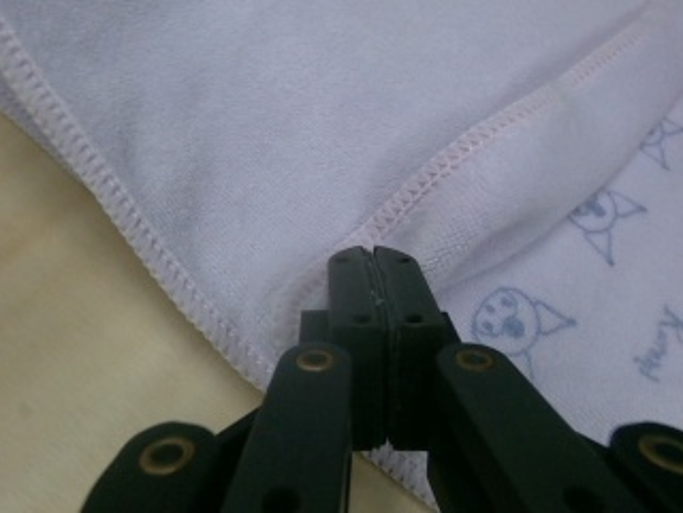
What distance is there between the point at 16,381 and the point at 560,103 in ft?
0.597

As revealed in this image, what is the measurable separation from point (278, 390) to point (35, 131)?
100mm

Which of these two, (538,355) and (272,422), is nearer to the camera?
(272,422)

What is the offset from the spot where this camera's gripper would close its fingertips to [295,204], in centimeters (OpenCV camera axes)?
(-1.7, -2.1, 0.3)

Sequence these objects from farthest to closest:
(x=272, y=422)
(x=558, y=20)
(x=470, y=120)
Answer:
(x=558, y=20), (x=470, y=120), (x=272, y=422)

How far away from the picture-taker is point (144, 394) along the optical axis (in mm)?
103

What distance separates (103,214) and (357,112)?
0.078 metres

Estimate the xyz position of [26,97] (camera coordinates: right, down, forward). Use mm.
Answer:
(-65, -33, 93)

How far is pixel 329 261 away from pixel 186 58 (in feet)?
0.248

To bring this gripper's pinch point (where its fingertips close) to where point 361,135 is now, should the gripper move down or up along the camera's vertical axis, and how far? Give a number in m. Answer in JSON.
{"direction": "up", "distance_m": 0.043}

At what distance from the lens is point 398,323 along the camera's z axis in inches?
3.05

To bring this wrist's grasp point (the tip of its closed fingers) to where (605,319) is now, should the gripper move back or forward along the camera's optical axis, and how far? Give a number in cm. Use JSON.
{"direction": "forward", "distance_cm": 2.3}

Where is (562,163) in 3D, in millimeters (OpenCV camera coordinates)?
(70, -30, 149)

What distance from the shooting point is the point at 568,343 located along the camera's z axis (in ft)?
0.411

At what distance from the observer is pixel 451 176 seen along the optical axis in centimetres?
12.5

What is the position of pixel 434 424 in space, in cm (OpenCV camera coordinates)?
(1.5, 2.8, 7.7)

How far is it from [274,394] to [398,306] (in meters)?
0.029

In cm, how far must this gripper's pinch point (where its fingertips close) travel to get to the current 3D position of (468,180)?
4.1

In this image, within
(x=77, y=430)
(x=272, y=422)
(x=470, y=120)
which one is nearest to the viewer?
(x=272, y=422)

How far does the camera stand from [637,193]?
0.568ft

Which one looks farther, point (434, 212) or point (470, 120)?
point (470, 120)

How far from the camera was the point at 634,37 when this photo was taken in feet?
0.638

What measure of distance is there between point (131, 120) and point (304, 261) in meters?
0.055

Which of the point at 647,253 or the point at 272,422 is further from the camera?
the point at 647,253

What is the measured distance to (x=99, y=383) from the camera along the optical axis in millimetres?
102

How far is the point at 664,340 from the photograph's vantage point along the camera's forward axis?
139 millimetres

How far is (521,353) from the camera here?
0.118 meters
